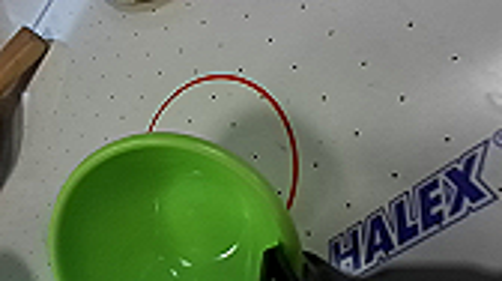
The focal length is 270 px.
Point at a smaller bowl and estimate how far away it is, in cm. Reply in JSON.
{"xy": [165, 219], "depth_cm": 14.7}
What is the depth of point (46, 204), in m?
0.276
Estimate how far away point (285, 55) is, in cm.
15.9
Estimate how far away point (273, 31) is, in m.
0.165
